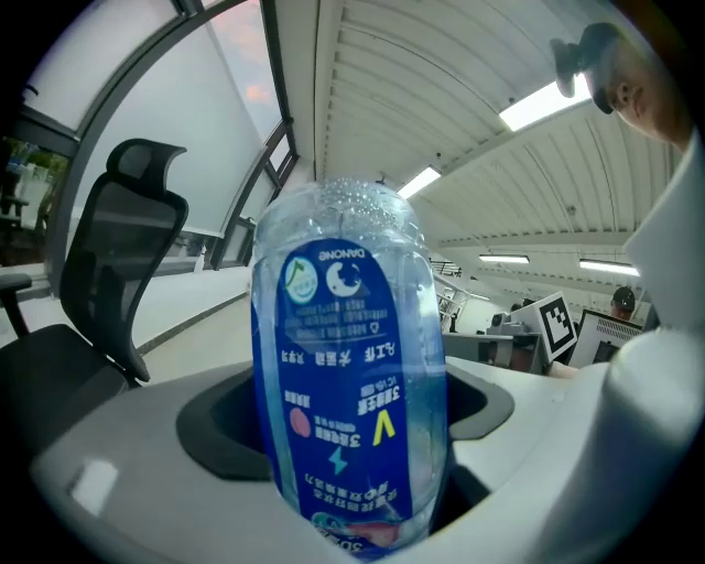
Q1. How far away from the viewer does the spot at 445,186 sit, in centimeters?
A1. 235.1 centimeters

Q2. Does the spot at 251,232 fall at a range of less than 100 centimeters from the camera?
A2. no

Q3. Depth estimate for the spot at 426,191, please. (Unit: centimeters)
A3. 271.5 centimeters

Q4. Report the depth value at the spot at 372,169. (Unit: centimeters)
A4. 278.9 centimeters

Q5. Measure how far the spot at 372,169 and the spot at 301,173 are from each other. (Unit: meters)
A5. 1.334 meters

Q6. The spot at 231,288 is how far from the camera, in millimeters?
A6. 1839 millimeters

